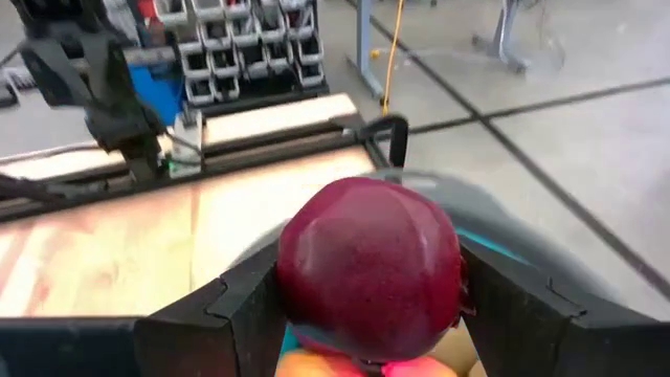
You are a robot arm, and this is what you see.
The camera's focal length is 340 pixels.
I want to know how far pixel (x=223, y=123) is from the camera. 26.6 inches
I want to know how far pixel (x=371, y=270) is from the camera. 3.1 inches
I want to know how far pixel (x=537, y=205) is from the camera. 62.6 inches
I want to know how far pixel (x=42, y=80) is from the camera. 12.0 inches
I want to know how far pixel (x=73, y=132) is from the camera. 84.7 inches
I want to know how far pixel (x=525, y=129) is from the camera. 79.2 inches
